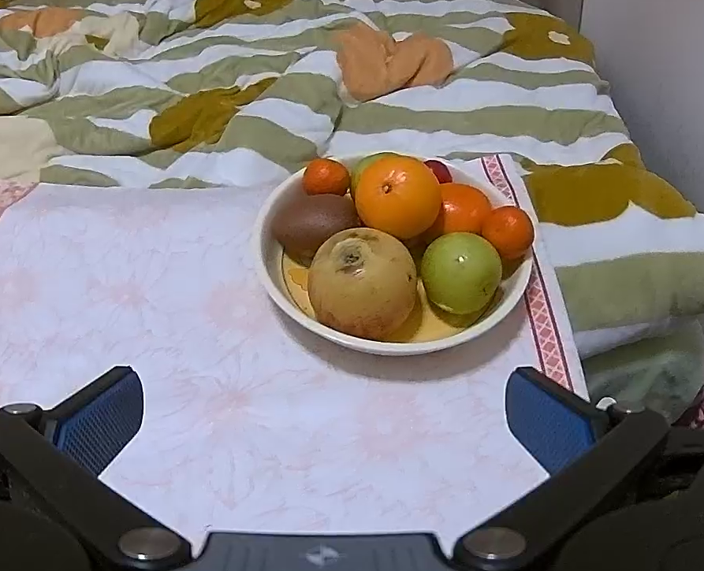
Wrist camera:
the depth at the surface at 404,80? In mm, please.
about 961 millimeters

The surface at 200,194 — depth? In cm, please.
about 52.3 centimeters

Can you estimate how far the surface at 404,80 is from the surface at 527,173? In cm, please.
about 33.5 centimeters

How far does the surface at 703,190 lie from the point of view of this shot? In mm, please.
about 898 millimeters

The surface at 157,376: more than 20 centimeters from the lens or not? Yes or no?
yes

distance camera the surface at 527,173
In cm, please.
about 73.5 centimeters

